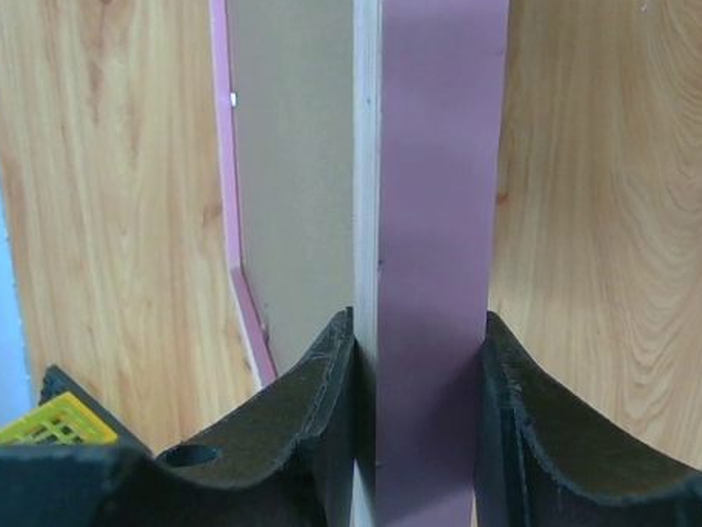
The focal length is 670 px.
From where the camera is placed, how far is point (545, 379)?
9.9 centimetres

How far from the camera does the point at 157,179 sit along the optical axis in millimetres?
487

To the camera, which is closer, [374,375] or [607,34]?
[374,375]

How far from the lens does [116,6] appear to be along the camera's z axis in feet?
1.496

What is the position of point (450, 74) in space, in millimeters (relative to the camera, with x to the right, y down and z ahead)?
(15, -28, 96)

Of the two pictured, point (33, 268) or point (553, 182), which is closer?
point (553, 182)

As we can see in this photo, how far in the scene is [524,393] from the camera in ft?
0.303

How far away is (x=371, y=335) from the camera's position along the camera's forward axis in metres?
0.112

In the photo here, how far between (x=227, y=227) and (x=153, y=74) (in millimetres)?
114

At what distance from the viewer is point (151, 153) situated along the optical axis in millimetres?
483

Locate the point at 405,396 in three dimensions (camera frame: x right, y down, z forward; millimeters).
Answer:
(10, 23, 114)

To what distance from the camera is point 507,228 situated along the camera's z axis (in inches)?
13.86

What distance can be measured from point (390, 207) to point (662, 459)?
0.173ft

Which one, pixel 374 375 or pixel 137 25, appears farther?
pixel 137 25

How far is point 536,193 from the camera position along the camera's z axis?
1.105 feet

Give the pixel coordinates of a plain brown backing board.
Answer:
[291, 96]

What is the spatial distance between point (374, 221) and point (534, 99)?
0.808ft

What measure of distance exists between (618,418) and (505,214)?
127 millimetres
